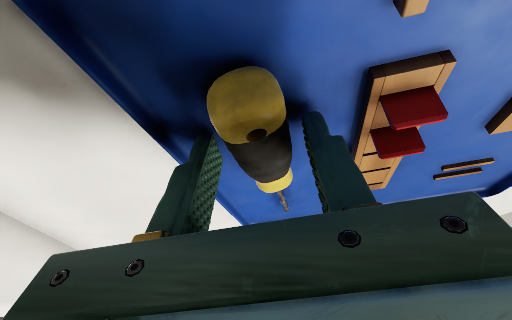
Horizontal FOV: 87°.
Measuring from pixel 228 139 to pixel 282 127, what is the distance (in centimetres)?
2.4

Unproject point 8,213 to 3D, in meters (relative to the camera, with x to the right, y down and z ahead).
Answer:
(-0.227, 0.049, 0.247)

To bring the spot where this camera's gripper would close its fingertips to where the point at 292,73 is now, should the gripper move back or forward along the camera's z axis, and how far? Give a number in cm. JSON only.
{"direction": "back", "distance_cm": 2.8}

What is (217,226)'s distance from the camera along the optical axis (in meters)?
0.35

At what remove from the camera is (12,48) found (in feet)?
0.34

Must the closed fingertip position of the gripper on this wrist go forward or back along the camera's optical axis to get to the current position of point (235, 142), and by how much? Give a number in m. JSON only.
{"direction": "back", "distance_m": 0.040}

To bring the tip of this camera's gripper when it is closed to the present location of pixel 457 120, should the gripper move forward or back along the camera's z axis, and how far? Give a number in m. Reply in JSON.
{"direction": "forward", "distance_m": 0.020}

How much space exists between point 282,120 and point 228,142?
25mm

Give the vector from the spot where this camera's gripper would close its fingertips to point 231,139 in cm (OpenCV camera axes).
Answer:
(-1.2, 0.4, -4.2)

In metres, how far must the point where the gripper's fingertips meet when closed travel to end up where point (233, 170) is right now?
0.06

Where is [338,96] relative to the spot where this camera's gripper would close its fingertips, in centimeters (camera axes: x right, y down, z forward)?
(4.1, -2.1, -1.1)

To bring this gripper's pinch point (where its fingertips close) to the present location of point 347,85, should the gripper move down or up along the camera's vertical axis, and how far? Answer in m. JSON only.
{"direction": "up", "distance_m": 0.025}

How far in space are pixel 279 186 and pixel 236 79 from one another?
9.1 centimetres

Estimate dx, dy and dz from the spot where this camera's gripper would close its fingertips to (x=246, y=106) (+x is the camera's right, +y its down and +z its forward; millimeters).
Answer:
(-6, -8, -51)

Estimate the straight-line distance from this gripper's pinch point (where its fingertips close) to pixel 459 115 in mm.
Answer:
126

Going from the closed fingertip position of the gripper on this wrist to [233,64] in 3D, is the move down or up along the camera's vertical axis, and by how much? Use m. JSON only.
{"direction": "up", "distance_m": 0.029}

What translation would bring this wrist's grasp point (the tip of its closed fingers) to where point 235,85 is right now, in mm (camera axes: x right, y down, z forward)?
(-10, -17, -47)

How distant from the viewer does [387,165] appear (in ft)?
0.67

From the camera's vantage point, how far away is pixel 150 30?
0.325 feet

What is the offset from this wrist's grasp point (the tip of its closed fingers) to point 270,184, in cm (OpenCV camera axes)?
(0.7, 2.8, 2.1)
